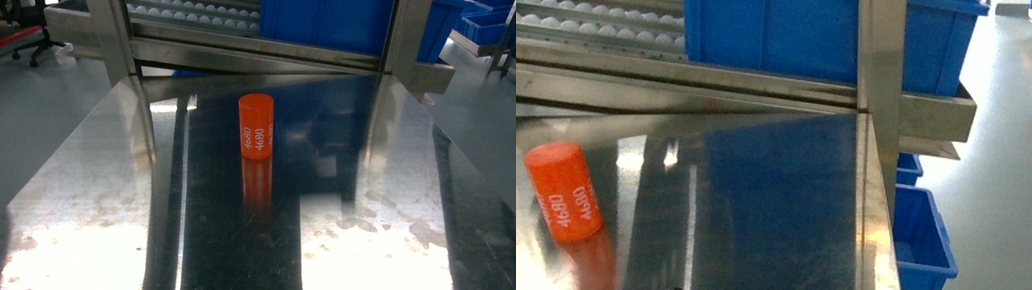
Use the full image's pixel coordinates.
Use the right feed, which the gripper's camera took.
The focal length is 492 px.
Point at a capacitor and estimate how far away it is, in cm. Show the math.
Location: (563, 193)
Edge pixels: (549, 143), (583, 241)
Apparent span = sqrt((583 - 549)**2 + (241 - 143)**2) = 104 px
Actual span ~ 9.6 cm
Distance = focal length * actual span / apparent span = 492 * 9.6 / 104 = 45.4 cm
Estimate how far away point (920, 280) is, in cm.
108.0
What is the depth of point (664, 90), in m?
0.738
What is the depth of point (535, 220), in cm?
49.2
